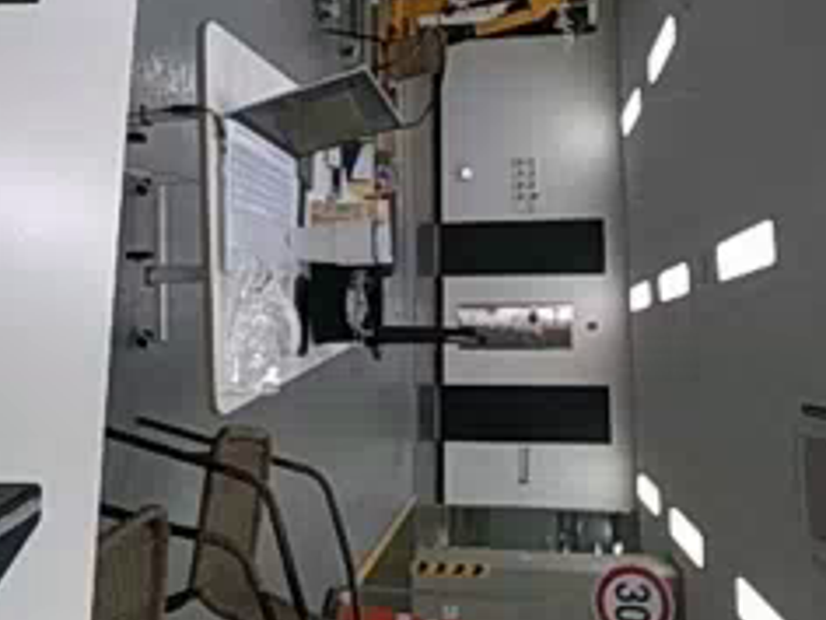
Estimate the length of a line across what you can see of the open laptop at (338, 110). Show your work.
Real size: about 21.7 cm
Edge pixels: (264, 134), (388, 95)
Size in the image = sqrt((388 - 264)^2 + (134 - 95)^2) = 130 px
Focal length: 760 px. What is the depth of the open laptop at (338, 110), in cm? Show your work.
Depth = focal length * real size / size in the image = 760 * 21.7 / 130 = 126.9 cm
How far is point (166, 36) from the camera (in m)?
2.628
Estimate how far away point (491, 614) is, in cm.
731.0
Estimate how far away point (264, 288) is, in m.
1.272
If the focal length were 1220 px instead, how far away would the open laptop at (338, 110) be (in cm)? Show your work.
Depth = focal length * real size / size in the image = 1220 * 21.7 / 130 = 203.6 cm
